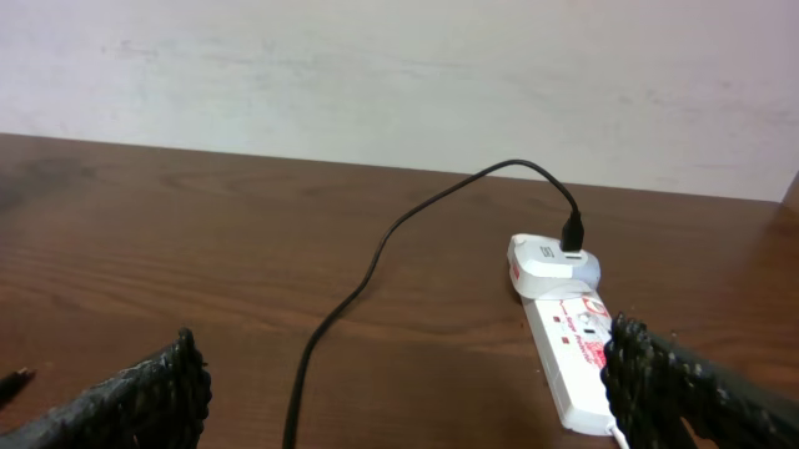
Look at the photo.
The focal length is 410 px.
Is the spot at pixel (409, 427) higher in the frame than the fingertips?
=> no
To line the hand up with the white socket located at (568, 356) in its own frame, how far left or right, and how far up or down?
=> 12.0 cm to the right, 13.0 cm down
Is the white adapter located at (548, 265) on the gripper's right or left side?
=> right
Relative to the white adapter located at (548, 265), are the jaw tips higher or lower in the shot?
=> lower
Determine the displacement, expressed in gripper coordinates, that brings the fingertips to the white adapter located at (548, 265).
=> 12.2 cm to the right, 9.6 cm down, 21.3 cm forward
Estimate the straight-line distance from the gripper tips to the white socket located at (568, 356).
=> 22.9 cm
